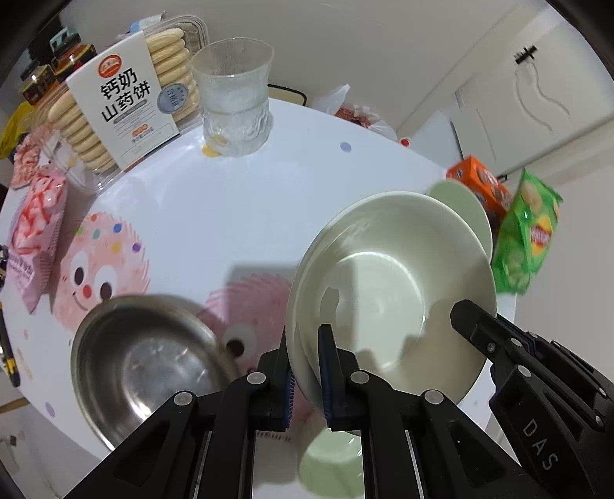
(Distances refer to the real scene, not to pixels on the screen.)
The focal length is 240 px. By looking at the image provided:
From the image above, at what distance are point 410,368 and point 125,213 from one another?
0.996 ft

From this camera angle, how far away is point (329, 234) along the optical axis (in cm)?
9.8

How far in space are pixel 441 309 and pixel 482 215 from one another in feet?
0.598

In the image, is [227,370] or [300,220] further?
[300,220]

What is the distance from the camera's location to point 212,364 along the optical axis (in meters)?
0.185

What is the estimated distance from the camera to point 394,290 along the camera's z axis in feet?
0.464

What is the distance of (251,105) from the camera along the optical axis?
19.0 cm

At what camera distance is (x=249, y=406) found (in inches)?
2.40

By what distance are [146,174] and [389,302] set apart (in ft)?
0.909

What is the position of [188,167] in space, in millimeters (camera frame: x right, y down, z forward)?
(-132, -94, 233)

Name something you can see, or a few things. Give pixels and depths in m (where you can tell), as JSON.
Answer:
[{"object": "steel bowl", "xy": [147, 363], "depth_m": 0.179}, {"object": "biscuit box", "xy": [124, 105]}, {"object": "glass cup", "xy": [235, 98]}]

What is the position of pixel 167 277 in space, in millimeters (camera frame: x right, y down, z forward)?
(-137, 25, 206)

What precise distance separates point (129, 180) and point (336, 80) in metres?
0.810

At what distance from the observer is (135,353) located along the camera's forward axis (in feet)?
0.577

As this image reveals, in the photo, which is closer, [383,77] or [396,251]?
[396,251]

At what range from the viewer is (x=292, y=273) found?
231mm

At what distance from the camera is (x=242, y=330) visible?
0.210 m

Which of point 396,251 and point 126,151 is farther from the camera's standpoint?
point 126,151
